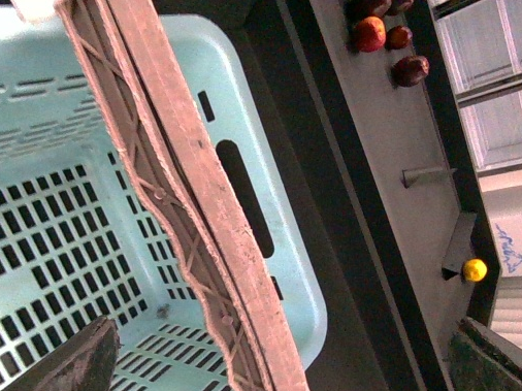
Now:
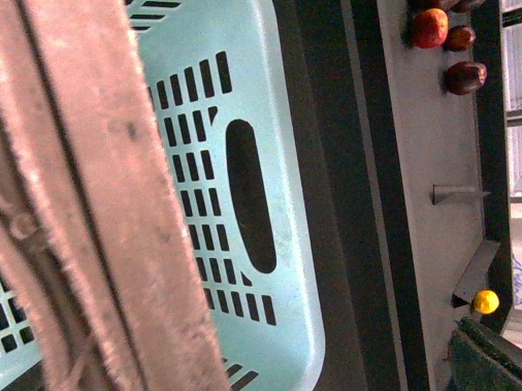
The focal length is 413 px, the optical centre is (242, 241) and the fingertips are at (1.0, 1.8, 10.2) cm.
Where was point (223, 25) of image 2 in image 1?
[199, 70]
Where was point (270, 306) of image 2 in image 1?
[276, 284]
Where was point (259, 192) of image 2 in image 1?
[250, 194]
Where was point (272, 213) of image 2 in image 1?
[263, 207]
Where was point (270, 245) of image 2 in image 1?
[267, 233]
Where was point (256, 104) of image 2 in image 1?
[235, 125]
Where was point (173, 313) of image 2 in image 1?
[231, 223]
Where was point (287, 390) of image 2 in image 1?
[302, 346]
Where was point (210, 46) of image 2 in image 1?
[192, 88]
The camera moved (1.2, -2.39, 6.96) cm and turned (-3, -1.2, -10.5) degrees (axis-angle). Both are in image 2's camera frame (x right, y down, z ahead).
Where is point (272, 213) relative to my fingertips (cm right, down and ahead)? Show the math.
Match in image 1: (263, 207)
Lens distortion: small
Without the rotation = (263, 207) rotated by (3, 1.2, 10.5) degrees = (280, 190)
Parallax in y = 190 - 213 = -23 px
Pixels from centre = 190 - 241 = -51 px
Depth = (focal length * move down - pixels from centre * move ahead) / parallax = (413 * (-2.39) - (-51) * 6.96) / (-23) = (-987.07 - (-354.96)) / (-23) = -632.11 / (-23) = 27.5 cm
Right of the camera = (x - centre x) * depth / focal length = (272 - 242) * 27.5 / 413 = 2.0 cm
Down from the camera = (y - centre y) * depth / focal length = (213 - 241) * 27.5 / 413 = -1.9 cm
From the fingertips = (right, down, depth) - fingertips = (2.0, -1.9, 27.5) - (1.0, 1.8, 10.2) = (1.0, -3.7, 17.3) cm
Would the fingertips close on that exact spot? no
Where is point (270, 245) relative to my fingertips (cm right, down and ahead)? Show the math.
Match in image 1: (267, 233)
Lens distortion: small
Without the rotation = (267, 233) rotated by (3, 1.2, 10.5) degrees = (279, 217)
Parallax in y = 217 - 245 = -28 px
Pixels from centre = 217 - 241 = -24 px
Depth = (focal length * move down - pixels from centre * move ahead) / parallax = (413 * (-2.39) - (-24) * 6.96) / (-28) = (-987.07 - (-167.04)) / (-28) = -820.03 / (-28) = 29.3 cm
Right of the camera = (x - centre x) * depth / focal length = (270 - 242) * 29.3 / 413 = 2.0 cm
Down from the camera = (y - centre y) * depth / focal length = (245 - 241) * 29.3 / 413 = 0.3 cm
From the fingertips = (right, down, depth) - fingertips = (2.0, 0.3, 29.3) - (1.0, 1.8, 10.2) = (1.0, -1.5, 19.1) cm
Would the fingertips close on that exact spot? no
